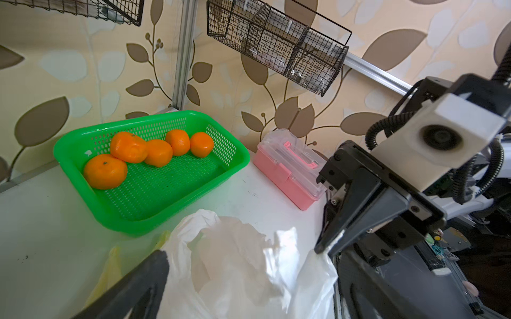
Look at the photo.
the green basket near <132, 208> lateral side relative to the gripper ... left
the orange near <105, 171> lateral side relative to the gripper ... left
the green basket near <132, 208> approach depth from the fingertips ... 24 cm
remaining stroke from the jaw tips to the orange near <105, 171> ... 26 cm
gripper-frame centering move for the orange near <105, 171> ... 31 cm left, 10 cm down
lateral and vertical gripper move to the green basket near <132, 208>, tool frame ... 27 cm left, 18 cm down
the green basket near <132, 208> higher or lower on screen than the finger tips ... higher
